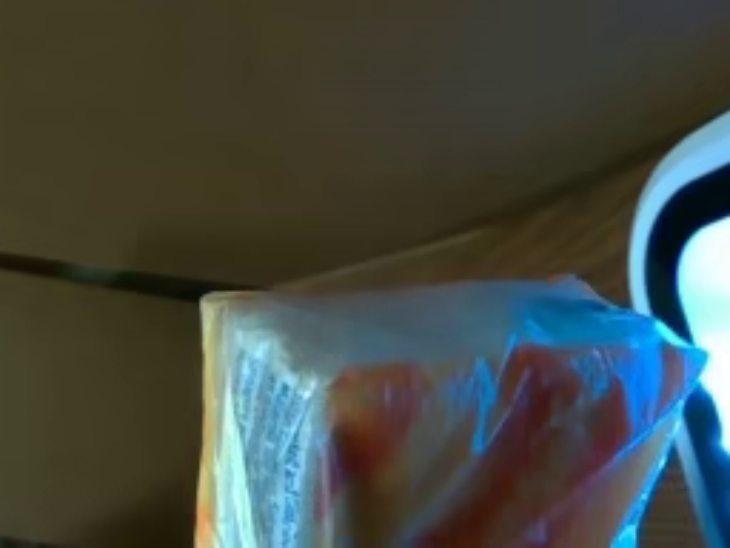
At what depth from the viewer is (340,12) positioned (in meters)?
0.241

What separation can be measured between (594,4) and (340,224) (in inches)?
9.52

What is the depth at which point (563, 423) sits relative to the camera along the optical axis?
9.0cm

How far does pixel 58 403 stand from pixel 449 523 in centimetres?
83.2

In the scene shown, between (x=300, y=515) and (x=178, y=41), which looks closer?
(x=300, y=515)

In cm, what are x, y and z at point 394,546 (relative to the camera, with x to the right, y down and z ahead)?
(0.3, 2.5, 8.5)

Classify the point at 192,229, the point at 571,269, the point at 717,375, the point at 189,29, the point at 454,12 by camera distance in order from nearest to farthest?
the point at 717,375 → the point at 454,12 → the point at 189,29 → the point at 571,269 → the point at 192,229

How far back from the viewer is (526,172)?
347 mm

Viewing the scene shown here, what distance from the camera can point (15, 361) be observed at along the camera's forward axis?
0.848m

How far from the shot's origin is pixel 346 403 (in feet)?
0.260

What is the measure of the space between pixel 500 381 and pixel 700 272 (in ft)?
0.214

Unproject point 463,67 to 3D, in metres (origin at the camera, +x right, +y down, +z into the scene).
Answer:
(0.027, -0.058, 0.266)

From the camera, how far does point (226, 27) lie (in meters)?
0.253

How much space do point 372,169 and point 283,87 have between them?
80mm

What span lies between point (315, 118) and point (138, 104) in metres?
0.061

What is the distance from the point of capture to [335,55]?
266mm

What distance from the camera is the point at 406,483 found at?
0.084 m

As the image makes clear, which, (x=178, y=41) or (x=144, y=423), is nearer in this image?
(x=178, y=41)

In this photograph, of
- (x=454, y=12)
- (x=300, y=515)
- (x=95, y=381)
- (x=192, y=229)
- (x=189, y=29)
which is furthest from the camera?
(x=95, y=381)

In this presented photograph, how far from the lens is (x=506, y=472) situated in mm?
88

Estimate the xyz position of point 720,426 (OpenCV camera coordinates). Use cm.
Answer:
(5.3, 2.3, 14.0)

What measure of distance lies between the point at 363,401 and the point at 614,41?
18.9 centimetres

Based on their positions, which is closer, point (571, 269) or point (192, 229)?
point (571, 269)
